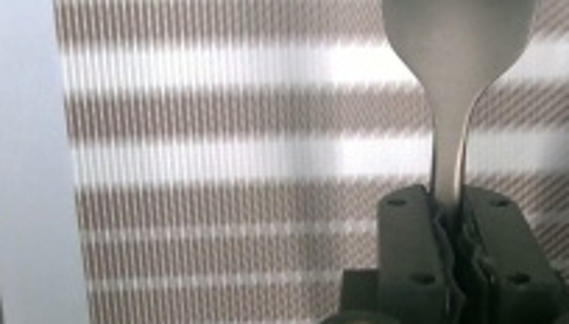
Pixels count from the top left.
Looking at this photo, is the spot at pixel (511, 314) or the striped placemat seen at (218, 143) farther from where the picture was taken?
striped placemat seen at (218, 143)

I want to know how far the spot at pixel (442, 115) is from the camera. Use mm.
101

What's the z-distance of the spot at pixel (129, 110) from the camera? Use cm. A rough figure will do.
16

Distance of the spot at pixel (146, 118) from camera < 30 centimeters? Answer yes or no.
yes

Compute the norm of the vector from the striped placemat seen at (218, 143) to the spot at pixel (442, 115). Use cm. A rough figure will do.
7

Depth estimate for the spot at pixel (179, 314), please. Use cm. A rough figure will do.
16

